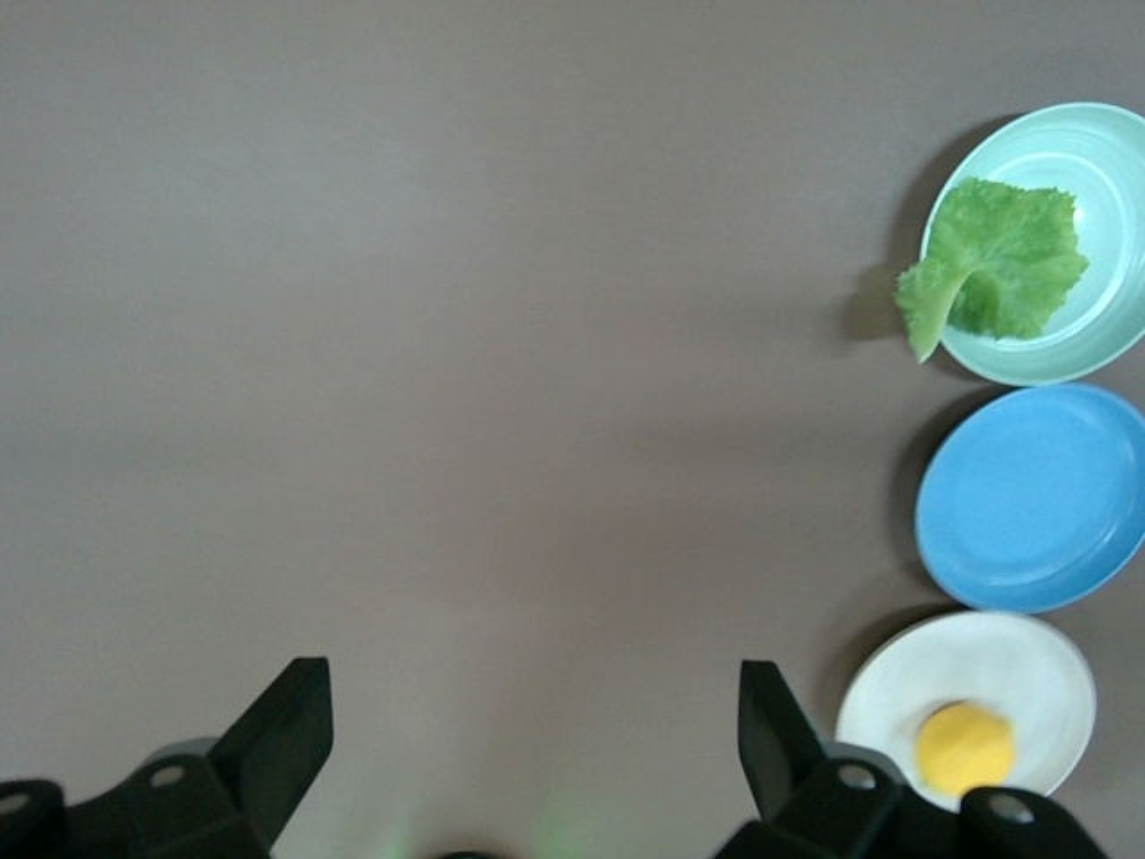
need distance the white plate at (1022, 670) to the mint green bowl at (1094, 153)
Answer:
approx 43.3 centimeters
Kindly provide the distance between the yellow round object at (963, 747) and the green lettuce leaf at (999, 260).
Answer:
Around 41.8 centimeters, point to point.
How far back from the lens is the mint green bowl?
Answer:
Its depth is about 49.5 centimeters.
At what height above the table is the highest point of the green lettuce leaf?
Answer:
Its top is 5.5 centimeters up.
